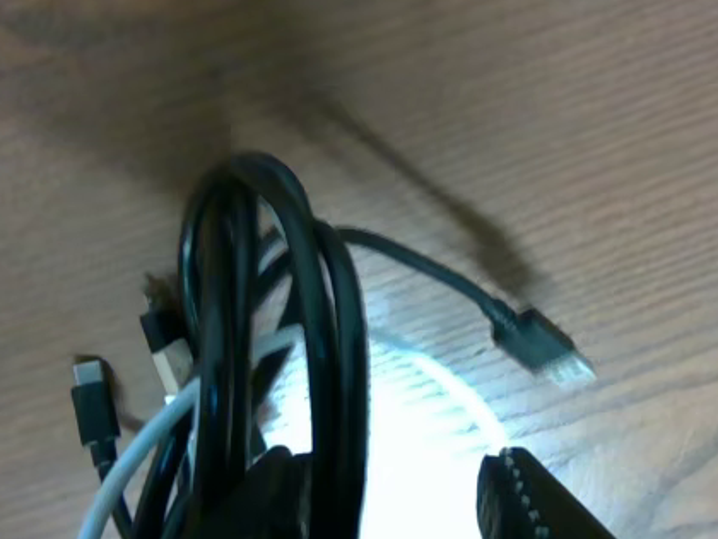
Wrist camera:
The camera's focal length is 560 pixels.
The real-world distance between the point at (546, 189) and the point at (395, 447) is approximately 0.102 metres.
The point at (395, 447) sits 0.193 metres from the camera.
The z-distance from the camera to the point at (29, 94) is 0.161 metres.
